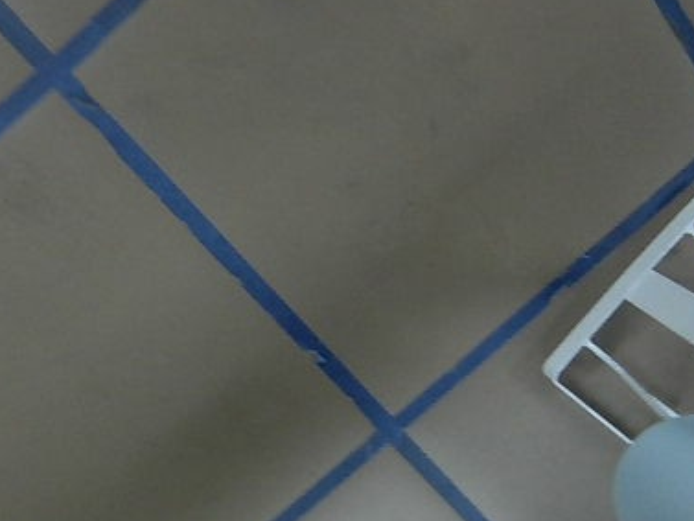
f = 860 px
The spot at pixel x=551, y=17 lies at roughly 0.402m from the camera.
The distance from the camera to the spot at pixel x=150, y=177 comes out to 0.388m.
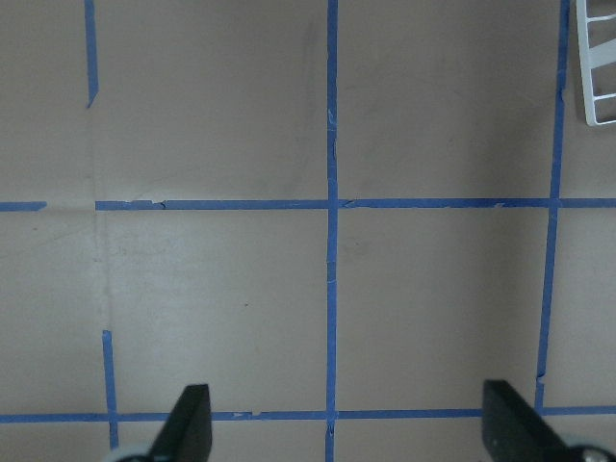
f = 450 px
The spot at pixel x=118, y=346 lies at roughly 0.491m from the camera.
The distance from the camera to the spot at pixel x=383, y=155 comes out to 0.468m.
